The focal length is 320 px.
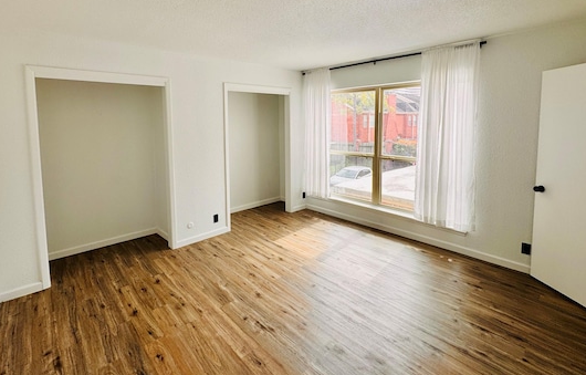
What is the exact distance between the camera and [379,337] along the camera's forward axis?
7.89ft

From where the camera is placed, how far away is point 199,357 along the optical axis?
2155mm

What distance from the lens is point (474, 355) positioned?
222cm

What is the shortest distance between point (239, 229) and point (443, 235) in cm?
280

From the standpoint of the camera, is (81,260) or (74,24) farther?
(81,260)

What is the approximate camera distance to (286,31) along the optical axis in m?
2.96

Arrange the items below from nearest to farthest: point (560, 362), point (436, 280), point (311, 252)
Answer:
point (560, 362), point (436, 280), point (311, 252)

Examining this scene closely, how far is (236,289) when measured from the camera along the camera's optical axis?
3066 millimetres

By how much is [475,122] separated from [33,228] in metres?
4.67

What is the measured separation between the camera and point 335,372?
2062mm

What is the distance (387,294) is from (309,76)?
3660mm

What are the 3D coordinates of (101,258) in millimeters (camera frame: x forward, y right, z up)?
(3708, -2319, -851)

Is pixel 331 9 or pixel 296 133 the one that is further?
pixel 296 133

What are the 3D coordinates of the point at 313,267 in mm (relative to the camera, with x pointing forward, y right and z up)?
(3540, 220, -884)

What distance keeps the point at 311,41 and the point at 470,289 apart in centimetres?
294

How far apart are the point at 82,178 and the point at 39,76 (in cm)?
139

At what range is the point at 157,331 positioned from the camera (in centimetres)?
242

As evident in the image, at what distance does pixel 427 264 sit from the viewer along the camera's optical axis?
3604 millimetres

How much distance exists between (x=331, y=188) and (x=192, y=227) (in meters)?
2.41

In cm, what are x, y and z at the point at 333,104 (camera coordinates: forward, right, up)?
(519, 65, 136)

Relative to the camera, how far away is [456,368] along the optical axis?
2.11 metres

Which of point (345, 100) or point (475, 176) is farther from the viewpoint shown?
point (345, 100)

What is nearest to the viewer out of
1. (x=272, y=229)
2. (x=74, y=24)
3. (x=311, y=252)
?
(x=74, y=24)
